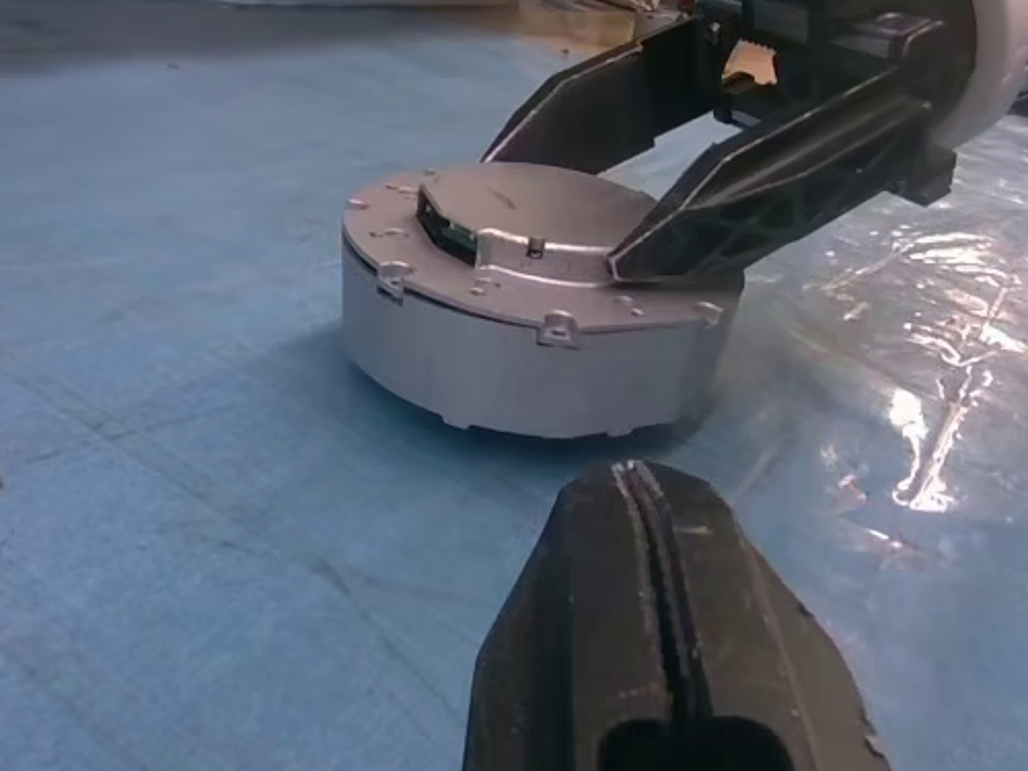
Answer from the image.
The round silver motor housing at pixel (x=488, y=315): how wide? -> 8.1cm
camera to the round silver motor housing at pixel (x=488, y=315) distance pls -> 15.1cm
